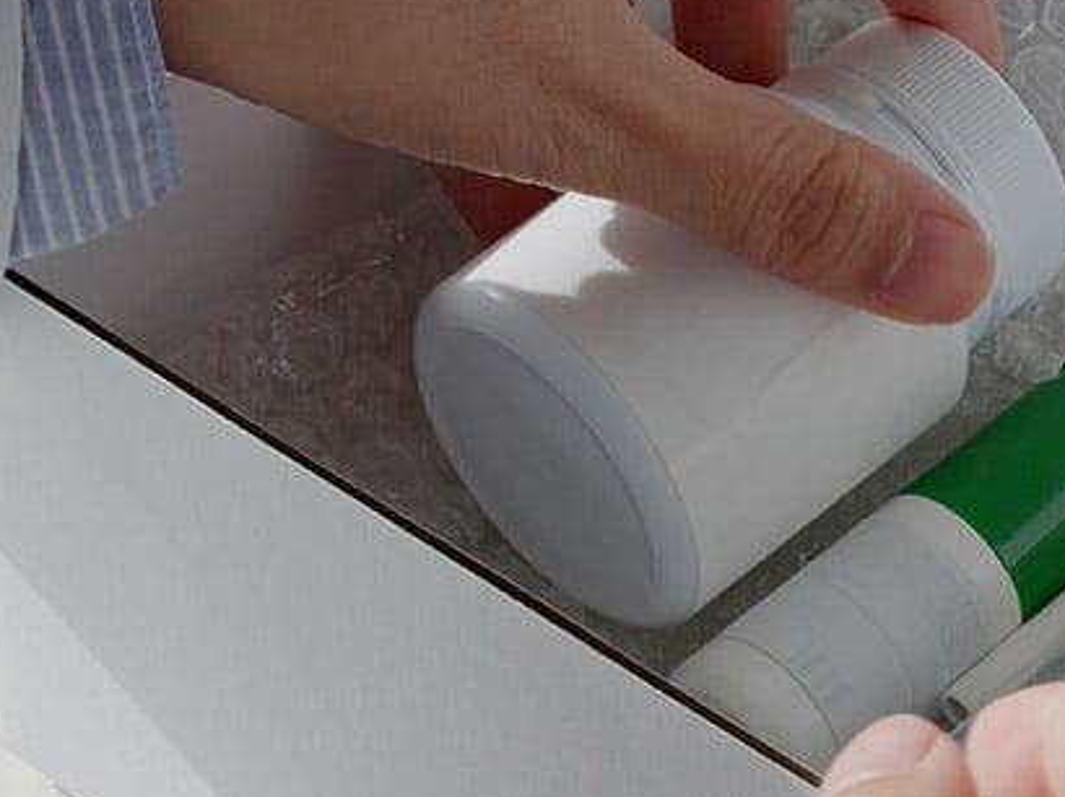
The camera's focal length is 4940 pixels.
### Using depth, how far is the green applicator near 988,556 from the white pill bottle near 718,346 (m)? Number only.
0.052

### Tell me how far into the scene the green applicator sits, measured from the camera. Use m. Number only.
0.701

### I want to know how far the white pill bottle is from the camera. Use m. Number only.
0.679

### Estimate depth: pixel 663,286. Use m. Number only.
0.681

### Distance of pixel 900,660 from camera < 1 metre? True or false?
true

